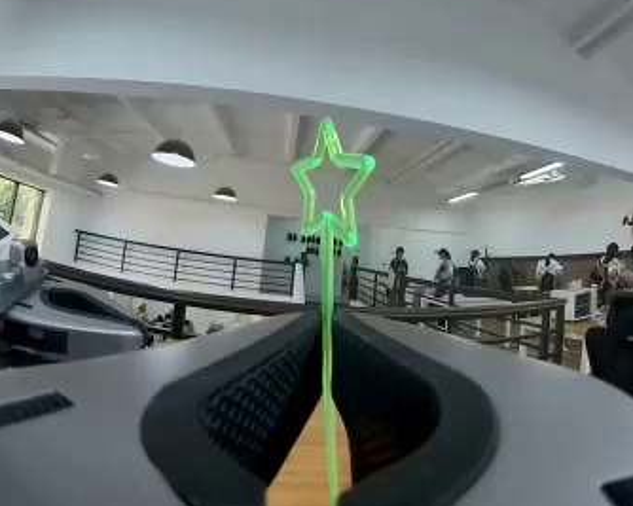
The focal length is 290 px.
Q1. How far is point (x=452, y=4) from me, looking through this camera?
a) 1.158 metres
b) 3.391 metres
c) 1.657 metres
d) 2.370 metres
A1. c) 1.657 metres

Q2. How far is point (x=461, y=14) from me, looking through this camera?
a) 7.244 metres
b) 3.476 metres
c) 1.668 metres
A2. c) 1.668 metres

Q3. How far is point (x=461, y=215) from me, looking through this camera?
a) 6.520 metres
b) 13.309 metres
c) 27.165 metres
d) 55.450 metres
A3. a) 6.520 metres

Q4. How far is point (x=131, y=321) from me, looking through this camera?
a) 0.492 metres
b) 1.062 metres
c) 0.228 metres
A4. c) 0.228 metres

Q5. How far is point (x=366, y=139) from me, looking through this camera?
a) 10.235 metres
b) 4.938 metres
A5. b) 4.938 metres

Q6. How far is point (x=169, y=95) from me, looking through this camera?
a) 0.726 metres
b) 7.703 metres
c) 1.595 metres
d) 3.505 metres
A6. c) 1.595 metres

